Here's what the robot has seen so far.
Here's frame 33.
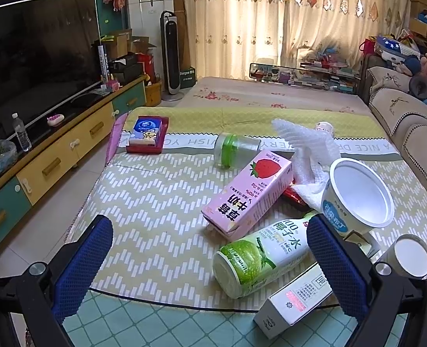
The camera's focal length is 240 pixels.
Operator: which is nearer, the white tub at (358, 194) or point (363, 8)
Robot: white tub at (358, 194)
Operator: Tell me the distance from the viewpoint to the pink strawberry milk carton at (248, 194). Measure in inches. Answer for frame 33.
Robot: 11.2
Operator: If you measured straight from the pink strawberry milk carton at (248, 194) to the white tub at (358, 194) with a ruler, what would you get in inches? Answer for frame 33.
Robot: 5.3
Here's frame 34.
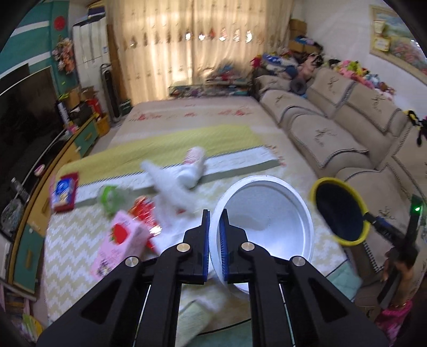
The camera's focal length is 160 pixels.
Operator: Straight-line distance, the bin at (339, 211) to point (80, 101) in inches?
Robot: 99.6
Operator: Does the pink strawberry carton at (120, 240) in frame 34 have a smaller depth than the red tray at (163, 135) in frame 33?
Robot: yes
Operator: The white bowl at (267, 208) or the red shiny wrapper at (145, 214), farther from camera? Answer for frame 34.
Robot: red shiny wrapper
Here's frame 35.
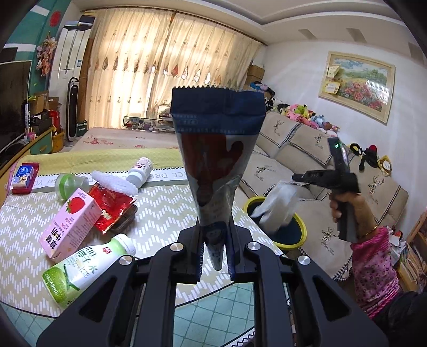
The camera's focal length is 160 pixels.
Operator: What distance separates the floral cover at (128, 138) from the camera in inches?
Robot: 75.0
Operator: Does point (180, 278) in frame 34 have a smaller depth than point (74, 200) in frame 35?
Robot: yes
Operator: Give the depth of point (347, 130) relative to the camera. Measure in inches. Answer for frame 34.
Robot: 45.2
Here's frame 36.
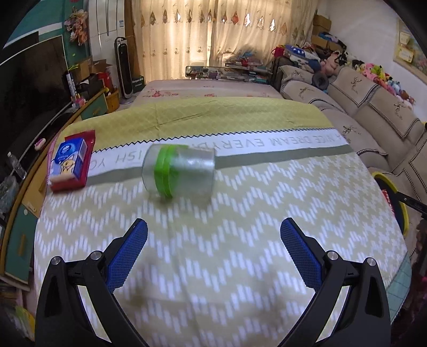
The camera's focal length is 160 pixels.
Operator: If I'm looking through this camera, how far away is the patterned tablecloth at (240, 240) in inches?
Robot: 5.8
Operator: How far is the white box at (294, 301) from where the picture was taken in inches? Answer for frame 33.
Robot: 6.4
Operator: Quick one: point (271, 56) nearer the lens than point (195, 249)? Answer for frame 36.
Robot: no
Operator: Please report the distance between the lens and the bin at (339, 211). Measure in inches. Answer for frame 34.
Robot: 17.0
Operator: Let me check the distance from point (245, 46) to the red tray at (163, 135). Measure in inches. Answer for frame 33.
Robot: 102.4
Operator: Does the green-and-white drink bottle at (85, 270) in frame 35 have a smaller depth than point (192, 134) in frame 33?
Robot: yes
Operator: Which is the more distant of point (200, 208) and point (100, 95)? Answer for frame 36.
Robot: point (100, 95)
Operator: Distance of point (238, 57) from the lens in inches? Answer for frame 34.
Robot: 85.7
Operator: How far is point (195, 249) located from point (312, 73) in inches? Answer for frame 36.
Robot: 93.6
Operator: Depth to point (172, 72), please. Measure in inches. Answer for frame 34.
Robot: 89.7
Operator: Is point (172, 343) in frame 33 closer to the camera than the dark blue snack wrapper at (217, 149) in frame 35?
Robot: no
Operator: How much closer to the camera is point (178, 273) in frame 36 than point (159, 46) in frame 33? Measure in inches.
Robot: 83.7
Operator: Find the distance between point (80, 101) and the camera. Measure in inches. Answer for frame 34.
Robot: 55.1
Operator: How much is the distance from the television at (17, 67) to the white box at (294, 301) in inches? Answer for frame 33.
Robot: 68.2
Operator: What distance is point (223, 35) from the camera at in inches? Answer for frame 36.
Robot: 72.8
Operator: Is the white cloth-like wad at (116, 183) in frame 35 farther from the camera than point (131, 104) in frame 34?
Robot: no
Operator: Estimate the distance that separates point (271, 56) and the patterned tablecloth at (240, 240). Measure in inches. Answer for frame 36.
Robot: 113.8
